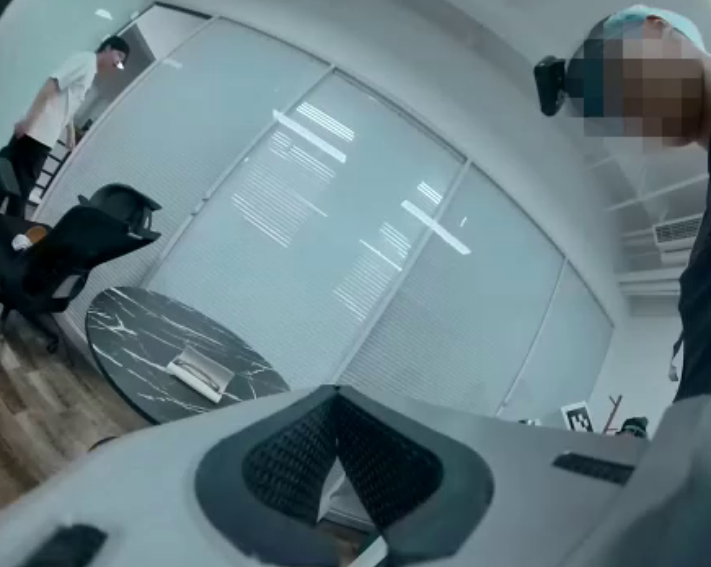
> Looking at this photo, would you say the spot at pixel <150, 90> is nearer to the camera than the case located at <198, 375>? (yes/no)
No
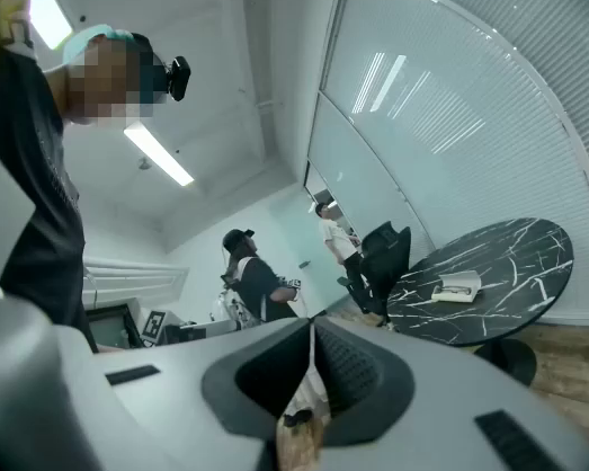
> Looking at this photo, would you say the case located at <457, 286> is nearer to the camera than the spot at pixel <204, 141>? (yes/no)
Yes
